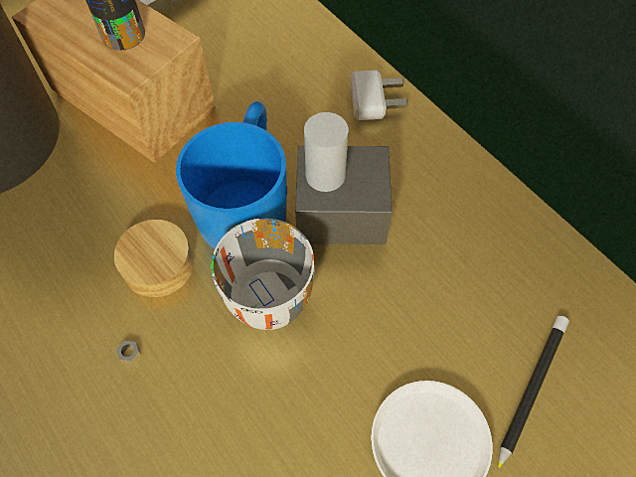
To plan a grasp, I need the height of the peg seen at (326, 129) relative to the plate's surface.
around 4.8 cm
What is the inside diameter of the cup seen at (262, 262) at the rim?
around 5.9 cm
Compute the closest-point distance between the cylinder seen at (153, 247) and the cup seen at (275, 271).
around 3.1 cm
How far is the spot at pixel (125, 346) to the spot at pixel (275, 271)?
around 11.0 cm
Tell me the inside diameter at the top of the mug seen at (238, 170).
around 6.5 cm
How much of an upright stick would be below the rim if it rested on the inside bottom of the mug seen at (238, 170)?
around 6.2 cm
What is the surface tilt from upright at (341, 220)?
around 0°
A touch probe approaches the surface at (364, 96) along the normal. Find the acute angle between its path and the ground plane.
around 90°
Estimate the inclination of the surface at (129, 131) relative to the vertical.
around 0°
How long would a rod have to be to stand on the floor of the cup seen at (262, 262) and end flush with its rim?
around 5.6 cm
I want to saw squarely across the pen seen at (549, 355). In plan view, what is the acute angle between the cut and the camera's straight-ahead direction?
around 59°
